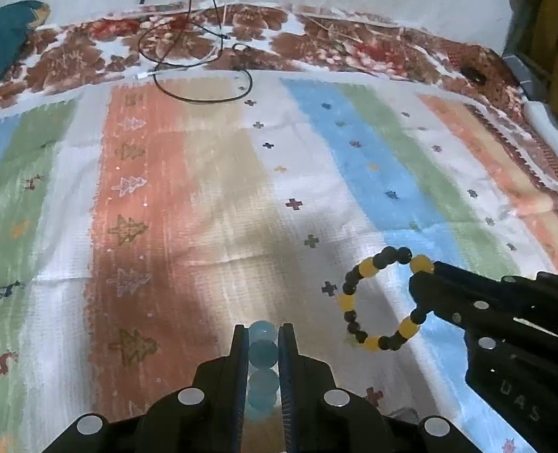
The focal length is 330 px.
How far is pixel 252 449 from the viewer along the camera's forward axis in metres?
0.209

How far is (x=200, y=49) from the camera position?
0.643 metres

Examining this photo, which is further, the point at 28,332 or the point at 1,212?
the point at 1,212

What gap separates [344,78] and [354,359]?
23.83 inches

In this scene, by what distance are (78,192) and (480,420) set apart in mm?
514

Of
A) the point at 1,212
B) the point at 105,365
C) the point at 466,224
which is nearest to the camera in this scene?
the point at 105,365

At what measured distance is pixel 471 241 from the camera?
0.401m

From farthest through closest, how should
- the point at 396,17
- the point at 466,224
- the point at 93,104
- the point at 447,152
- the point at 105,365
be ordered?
the point at 396,17
the point at 447,152
the point at 93,104
the point at 466,224
the point at 105,365

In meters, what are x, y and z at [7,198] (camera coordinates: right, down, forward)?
(-0.354, -0.047, 0.319)

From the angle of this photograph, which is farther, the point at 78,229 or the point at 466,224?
the point at 466,224

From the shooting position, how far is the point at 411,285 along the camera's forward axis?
0.162 metres

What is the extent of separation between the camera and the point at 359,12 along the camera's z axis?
0.858m

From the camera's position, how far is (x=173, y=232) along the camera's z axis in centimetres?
33.2

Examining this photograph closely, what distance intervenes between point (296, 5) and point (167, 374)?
976 mm

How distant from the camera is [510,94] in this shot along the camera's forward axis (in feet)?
2.787

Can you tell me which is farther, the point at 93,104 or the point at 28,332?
the point at 93,104

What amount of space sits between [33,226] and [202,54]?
512 mm

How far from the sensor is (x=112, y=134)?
420mm

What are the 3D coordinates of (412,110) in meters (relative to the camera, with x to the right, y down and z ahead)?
(0.287, -0.254, 0.636)

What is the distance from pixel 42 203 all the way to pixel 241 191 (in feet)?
0.825

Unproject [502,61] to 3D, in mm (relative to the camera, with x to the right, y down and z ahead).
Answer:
(845, -644, 903)

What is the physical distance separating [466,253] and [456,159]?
23.9 centimetres

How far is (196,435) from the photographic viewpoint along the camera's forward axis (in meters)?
0.062
